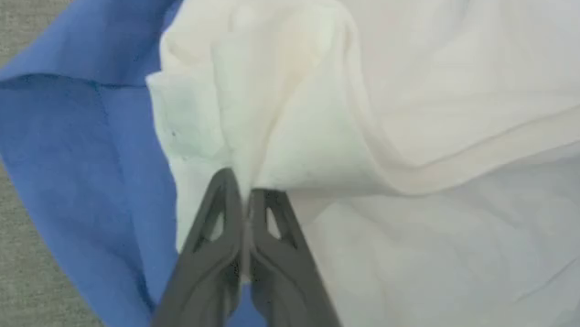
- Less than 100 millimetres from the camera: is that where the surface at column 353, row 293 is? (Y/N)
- N
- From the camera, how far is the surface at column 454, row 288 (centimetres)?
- 18.7 centimetres from the camera.
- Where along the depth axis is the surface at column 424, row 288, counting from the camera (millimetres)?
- Roughly 183 millimetres.
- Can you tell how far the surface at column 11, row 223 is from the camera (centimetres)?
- That's 15.1 centimetres.
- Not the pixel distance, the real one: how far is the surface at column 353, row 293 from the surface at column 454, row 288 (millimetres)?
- About 44 millimetres apart.
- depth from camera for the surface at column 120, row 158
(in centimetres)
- About 15.8 centimetres.
